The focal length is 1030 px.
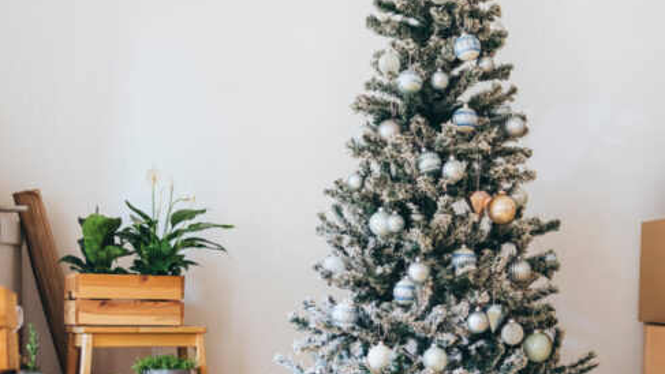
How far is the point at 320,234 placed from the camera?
329cm

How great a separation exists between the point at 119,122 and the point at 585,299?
5.57 feet

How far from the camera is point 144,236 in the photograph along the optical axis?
3.33 meters

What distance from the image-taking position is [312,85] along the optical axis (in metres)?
3.56

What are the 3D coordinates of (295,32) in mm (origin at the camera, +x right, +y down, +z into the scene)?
(-123, -533, 3574)

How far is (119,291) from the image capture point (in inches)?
127

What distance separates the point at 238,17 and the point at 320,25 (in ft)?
0.93

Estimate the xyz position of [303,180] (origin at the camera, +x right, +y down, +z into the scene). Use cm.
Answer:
(-9, -2, 355)

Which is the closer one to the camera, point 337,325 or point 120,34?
point 337,325

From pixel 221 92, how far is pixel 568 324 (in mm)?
1426

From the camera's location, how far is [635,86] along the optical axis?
3459 mm

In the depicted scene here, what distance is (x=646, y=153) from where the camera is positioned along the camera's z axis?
11.3ft

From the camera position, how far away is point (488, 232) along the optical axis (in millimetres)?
3040

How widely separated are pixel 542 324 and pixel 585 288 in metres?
0.50

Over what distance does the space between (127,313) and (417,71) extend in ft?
3.75

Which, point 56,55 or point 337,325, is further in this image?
point 56,55

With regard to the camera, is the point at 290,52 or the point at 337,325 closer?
the point at 337,325

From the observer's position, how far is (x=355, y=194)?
306 centimetres

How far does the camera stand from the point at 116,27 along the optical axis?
363cm

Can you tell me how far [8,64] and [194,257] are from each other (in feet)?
2.97

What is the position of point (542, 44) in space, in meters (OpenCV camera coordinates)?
(0.73, -0.49, 3.49)
